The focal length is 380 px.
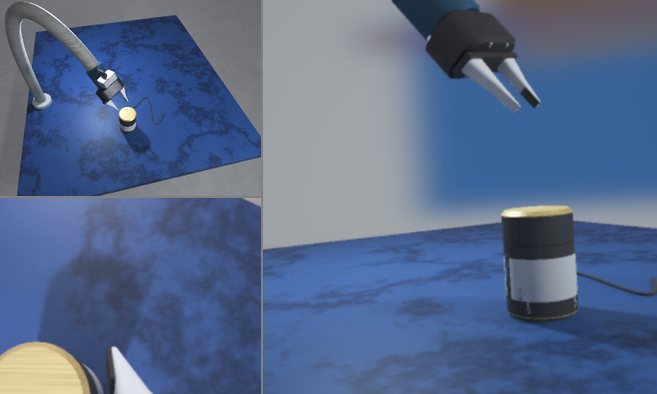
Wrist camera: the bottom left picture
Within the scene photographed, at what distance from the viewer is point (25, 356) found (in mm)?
245

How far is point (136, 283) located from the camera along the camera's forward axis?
372mm

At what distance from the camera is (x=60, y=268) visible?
37.9 cm

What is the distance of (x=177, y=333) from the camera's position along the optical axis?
0.357 m

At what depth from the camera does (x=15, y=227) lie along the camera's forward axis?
0.394 meters

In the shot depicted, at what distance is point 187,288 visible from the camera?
368 millimetres

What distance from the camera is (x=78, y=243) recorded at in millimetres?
386

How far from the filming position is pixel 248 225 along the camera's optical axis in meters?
0.384

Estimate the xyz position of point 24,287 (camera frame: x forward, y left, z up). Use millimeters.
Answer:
(375, 106, 9)

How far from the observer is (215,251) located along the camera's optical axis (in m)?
0.378
